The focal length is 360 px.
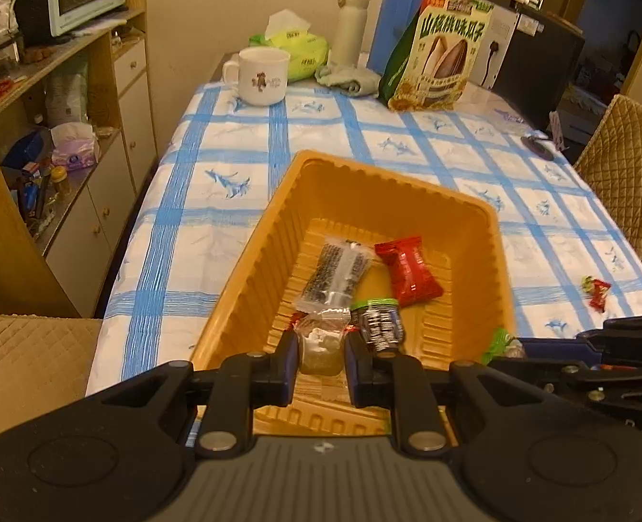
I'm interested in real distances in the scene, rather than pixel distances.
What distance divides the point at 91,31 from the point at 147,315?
3.015 ft

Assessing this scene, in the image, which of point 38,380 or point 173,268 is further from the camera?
point 38,380

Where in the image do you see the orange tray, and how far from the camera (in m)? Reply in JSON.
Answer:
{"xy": [255, 260], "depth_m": 0.250}

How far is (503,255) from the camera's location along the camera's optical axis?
0.966 feet

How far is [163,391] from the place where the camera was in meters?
0.081

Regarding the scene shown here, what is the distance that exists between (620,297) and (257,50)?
0.684 metres

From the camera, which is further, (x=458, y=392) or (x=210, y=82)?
(x=210, y=82)

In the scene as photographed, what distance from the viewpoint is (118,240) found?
1086mm

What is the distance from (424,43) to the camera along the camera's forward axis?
1.619 feet

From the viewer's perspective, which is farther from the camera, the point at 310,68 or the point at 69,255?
the point at 69,255

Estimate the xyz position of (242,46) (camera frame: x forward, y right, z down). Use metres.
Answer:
(1.117, -0.290, -0.784)

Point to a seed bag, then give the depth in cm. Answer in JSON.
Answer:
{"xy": [442, 49], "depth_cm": 52.2}

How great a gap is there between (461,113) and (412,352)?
22.90 inches

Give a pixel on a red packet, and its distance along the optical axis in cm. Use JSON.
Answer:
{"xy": [408, 271], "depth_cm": 31.4}

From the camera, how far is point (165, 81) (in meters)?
1.180

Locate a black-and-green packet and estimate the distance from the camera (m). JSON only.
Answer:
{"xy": [380, 323], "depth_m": 0.281}

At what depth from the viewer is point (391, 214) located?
36.2 centimetres

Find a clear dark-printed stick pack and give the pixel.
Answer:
[338, 269]

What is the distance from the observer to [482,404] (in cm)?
7.0

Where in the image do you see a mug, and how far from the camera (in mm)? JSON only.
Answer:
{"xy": [263, 76], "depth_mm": 490}

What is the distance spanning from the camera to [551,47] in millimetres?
823

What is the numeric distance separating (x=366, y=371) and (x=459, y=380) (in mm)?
28

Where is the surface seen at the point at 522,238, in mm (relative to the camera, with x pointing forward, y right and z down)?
(421, 267, -29)
